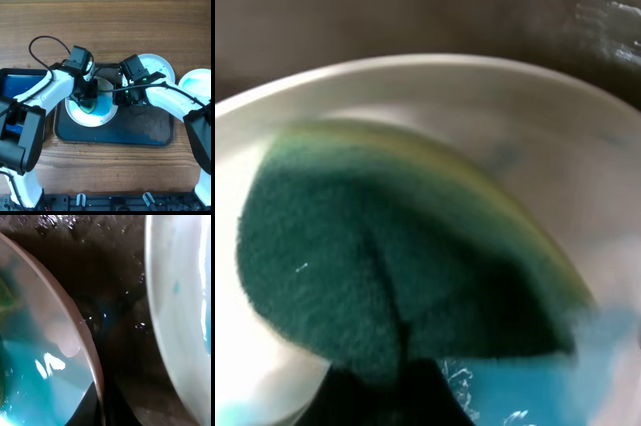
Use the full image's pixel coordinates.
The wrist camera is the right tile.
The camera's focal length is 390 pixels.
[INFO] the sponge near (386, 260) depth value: 8.9 centimetres.
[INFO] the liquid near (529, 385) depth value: 11.9 centimetres.
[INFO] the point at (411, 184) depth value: 8.8 centimetres.
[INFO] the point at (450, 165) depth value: 9.3 centimetres.
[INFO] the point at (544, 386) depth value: 12.1 centimetres.
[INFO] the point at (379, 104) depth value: 8.4 centimetres.
